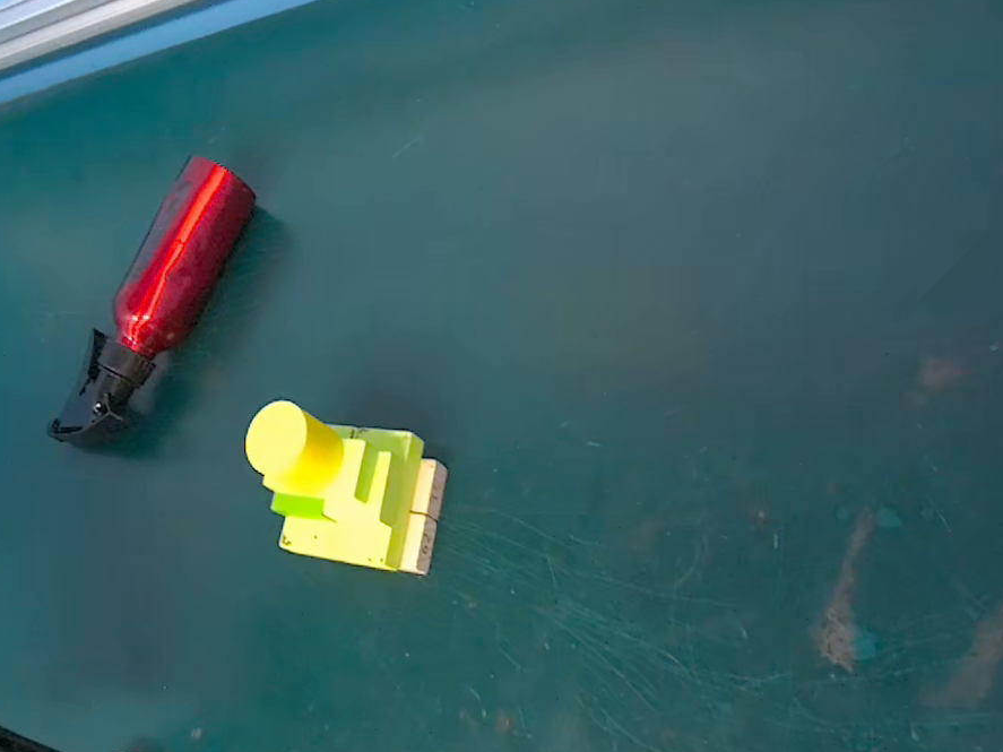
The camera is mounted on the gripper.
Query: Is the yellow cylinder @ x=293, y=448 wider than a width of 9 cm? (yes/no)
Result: No
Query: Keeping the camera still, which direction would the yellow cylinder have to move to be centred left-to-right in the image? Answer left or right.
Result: Right
